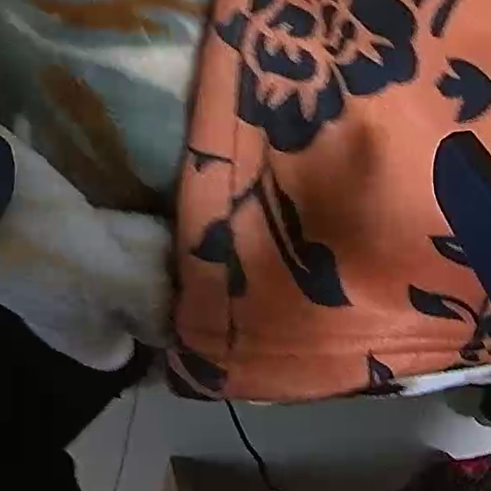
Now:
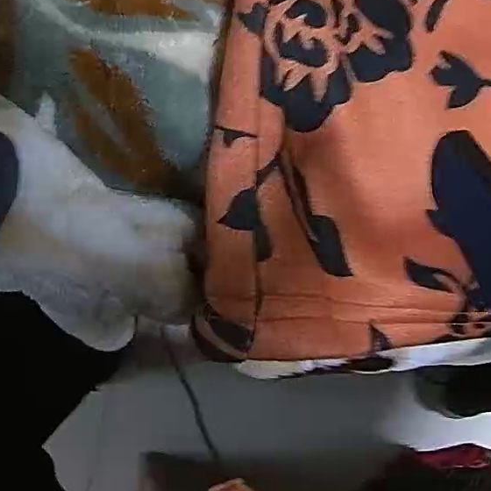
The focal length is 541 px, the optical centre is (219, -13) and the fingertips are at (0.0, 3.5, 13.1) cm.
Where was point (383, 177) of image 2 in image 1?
[382, 198]
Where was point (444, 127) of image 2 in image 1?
[447, 133]
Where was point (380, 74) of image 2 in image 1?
[378, 86]
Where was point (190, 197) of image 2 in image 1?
[170, 218]
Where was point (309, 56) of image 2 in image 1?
[296, 69]
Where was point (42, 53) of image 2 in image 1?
[14, 69]
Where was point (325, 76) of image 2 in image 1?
[314, 91]
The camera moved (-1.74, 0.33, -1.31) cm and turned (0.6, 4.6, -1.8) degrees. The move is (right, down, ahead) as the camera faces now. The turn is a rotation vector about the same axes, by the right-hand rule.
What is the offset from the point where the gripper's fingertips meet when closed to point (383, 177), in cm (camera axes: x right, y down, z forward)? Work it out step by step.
In image 1: (382, 198)
Lens distortion: noticeable, but triangulation still works here
Corrected for the turn = (382, 198) rotated by (-0.6, -4.6, 1.8) degrees = (330, 205)
Disparity in x = 330 - 383 = -53 px
Pixels from centre = 330 - 219 = 111 px
Depth = (focal length * move right - pixels from centre * move ahead) / disparity = (541 * (-1.74) - 111 * (-1.31)) / (-53) = (-941.34 - (-145.41)) / (-53) = -795.93 / (-53) = 15.0 cm
Right of the camera: about 4.9 cm
Down from the camera: about 5.7 cm
Offset = (right, down, depth) - fingertips = (4.9, 5.7, 15.0) - (0.0, 3.5, 13.1) = (4.9, 2.2, 1.9) cm
Would closing now pinch that exact spot? no
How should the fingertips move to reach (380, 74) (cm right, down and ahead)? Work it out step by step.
In image 1: (378, 86)
Lens distortion: small
Corrected for the turn = (378, 86) rotated by (-0.6, -4.6, 1.8) degrees = (329, 94)
Disparity in x = 329 - 380 = -51 px
Pixels from centre = 329 - 219 = 110 px
Depth = (focal length * move right - pixels from centre * move ahead) / disparity = (541 * (-1.74) - 110 * (-1.31)) / (-51) = (-941.34 - (-144.1)) / (-51) = -797.24 / (-51) = 15.6 cm
Right of the camera: about 4.8 cm
Down from the camera: about 2.6 cm
Offset = (right, down, depth) - fingertips = (4.8, 2.6, 15.6) - (0.0, 3.5, 13.1) = (4.8, -0.9, 2.5) cm
Would closing now pinch that exact spot? no
